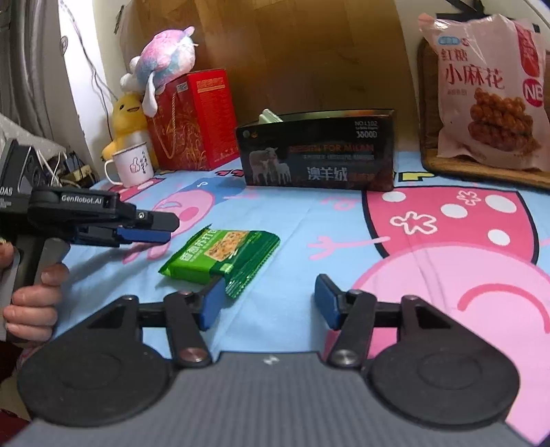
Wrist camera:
### Is the spot at 419,69 at less than 0.5 m from the camera? True or false?
True

### Is the spot at 184,170 at less than 1 m from the camera? True or false?
True

### Is the spot at 152,265 at less than 0.4 m from the camera? True or false?
True

### Is the spot at 112,109 at less than 0.3 m from the camera? True or false?
False

### Is the spot at 223,165 at less than 1.2 m from the camera? True or false?
True

